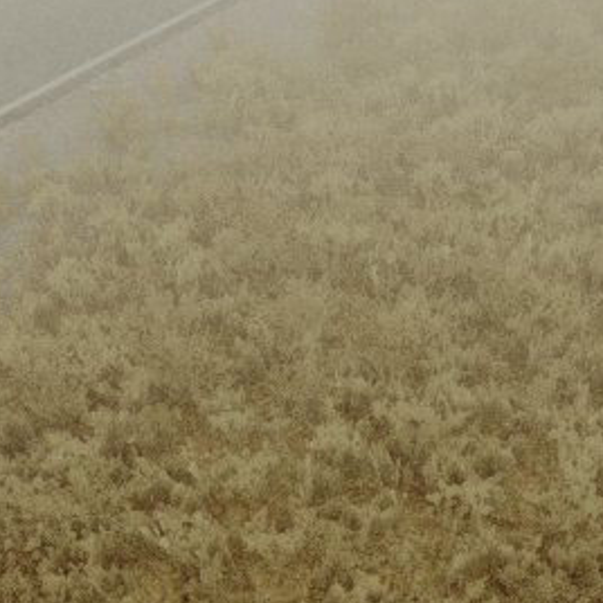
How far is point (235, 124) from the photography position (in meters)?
9.87

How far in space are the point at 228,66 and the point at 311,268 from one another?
3591 millimetres

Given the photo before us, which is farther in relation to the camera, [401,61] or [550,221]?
[401,61]

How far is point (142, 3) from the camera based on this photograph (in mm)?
13712

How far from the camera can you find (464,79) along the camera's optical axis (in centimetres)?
1023

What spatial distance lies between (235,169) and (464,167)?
2449 millimetres

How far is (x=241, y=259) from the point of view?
682cm

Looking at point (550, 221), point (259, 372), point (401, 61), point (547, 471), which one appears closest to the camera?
point (547, 471)

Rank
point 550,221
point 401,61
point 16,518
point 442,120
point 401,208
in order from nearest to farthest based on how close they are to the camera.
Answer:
point 16,518 → point 550,221 → point 401,208 → point 442,120 → point 401,61

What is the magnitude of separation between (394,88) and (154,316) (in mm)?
5125

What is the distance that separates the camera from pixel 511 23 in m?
11.0

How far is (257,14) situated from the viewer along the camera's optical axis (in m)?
13.2

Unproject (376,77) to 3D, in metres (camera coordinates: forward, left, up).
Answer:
(10.26, -0.83, 2.78)

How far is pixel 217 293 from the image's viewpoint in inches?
278

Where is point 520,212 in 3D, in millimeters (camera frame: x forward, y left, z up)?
(7088, -1843, 709)

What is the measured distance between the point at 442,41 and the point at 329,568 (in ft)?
26.3

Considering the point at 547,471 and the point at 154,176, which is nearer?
the point at 547,471

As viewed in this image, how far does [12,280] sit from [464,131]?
5.15m

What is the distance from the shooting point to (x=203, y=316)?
6.62 metres

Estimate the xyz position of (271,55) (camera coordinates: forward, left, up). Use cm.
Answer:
(1164, 59, 358)

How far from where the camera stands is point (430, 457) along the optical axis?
16.6 ft

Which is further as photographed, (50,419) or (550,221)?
(550,221)

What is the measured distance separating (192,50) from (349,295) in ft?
22.4
